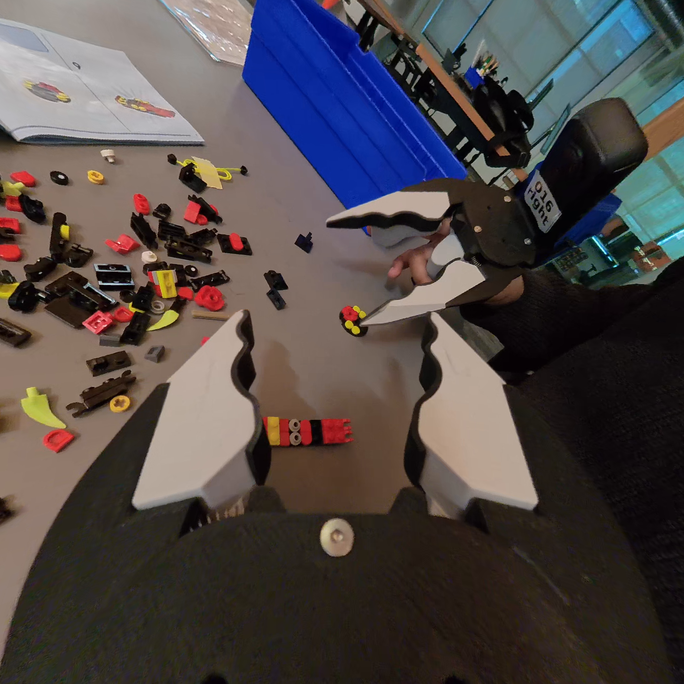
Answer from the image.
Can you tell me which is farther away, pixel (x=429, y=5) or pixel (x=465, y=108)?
pixel (x=429, y=5)
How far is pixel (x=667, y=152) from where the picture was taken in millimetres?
3997
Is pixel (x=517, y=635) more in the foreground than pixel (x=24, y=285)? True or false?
True.
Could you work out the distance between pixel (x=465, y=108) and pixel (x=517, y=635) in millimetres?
1723
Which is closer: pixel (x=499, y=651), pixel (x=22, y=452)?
pixel (x=499, y=651)
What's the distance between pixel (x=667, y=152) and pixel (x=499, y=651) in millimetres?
6573
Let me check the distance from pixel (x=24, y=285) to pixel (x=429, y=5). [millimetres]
7709
